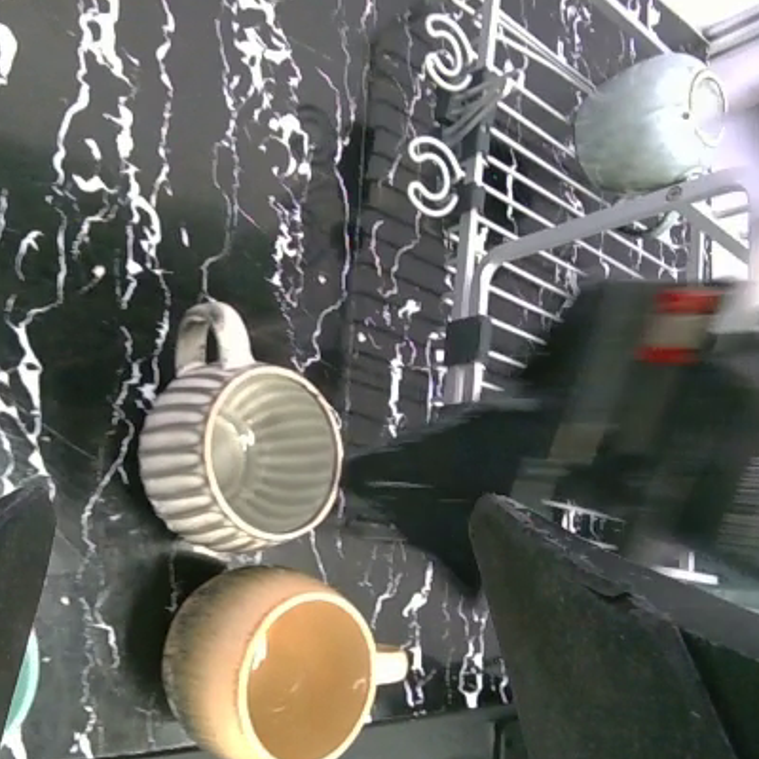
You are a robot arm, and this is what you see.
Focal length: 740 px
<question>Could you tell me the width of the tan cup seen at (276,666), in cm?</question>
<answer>Approximately 10.9 centimetres</answer>
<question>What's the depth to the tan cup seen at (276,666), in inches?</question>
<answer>Approximately 16.0 inches</answer>
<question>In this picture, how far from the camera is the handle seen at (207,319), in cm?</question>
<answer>Approximately 37.2 centimetres</answer>
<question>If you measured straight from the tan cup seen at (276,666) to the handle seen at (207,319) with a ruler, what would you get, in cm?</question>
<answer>Approximately 19.2 centimetres</answer>
